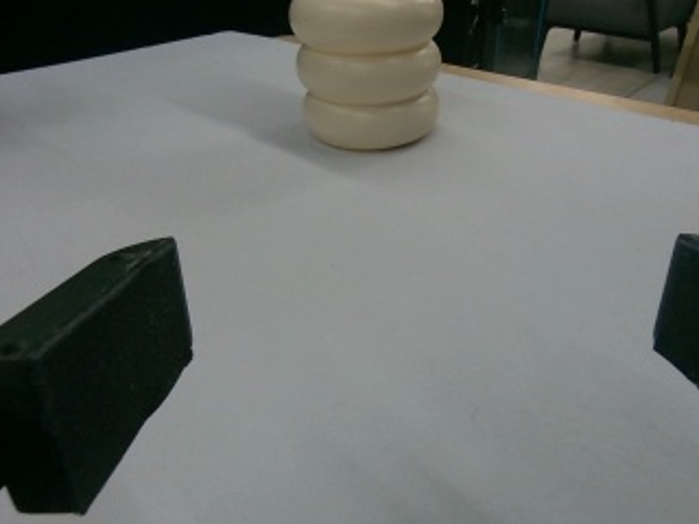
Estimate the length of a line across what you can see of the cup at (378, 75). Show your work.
Physical size ≈ 9.5 cm
Opposite edges: (298, 75), (435, 75)
Size in the image = 435 − 298 = 137 px
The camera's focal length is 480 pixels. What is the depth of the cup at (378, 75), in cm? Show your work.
Depth = focal length × physical size ÷ size in the image = 480 × 9.5 ÷ 137 = 33.3 cm
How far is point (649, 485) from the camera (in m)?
0.140
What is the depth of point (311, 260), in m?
0.237
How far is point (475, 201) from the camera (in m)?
0.280
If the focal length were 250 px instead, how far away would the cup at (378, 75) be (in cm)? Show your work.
Depth = focal length × physical size ÷ size in the image = 250 × 9.5 ÷ 137 = 17.3 cm
